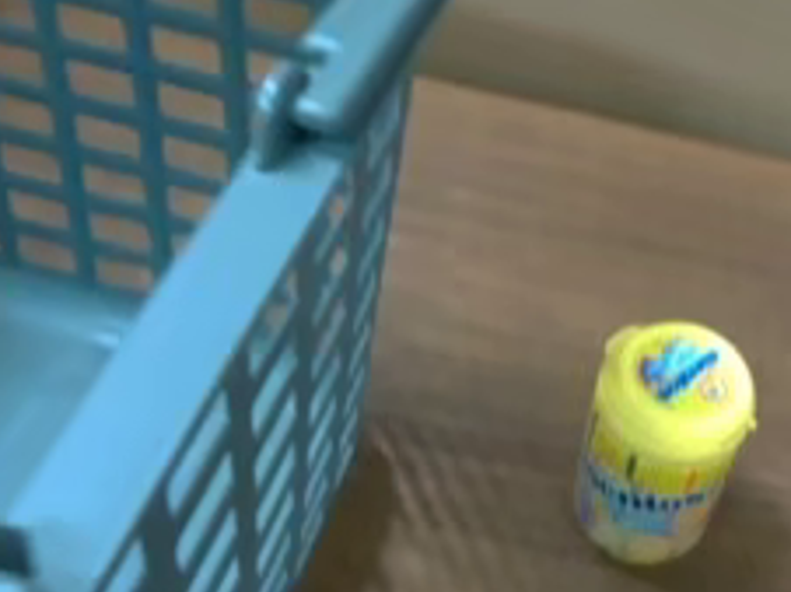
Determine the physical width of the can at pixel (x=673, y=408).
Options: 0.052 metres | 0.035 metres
0.052 metres
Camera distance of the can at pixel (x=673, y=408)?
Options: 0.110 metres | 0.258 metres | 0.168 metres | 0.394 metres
0.394 metres
